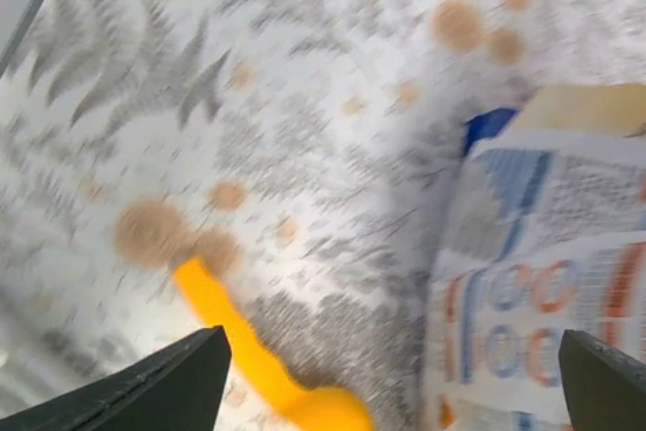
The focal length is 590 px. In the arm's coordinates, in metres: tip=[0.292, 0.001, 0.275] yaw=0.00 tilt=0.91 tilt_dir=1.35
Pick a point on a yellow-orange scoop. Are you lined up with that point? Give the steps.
Yellow-orange scoop: pixel (327, 411)
Going straight down, the gripper lands at: (286, 295)
Offset right in the picture ≈ 0.022 m
Offset up in the picture ≈ -0.071 m
Picture right, in the arm's axes = (cos(yaw), sin(yaw)) = (cos(0.00), sin(0.00)) = (1.000, 0.000)
Picture up, in the arm's axes = (-sin(yaw), cos(yaw)) = (0.000, 1.000)
Move = offset right × picture right + offset up × picture up = 0.022 × (1.000, 0.000) + (-0.071) × (0.000, 1.000) = (0.022, -0.071) m
Goal = tip + move = (0.292, 0.001) + (0.022, -0.071) = (0.314, -0.070) m
Length of the move = √(0.022² + (-0.071)²) = 0.074 m
Lined up (within 0.02 m)? 0.074 ≥ 0.02, so no
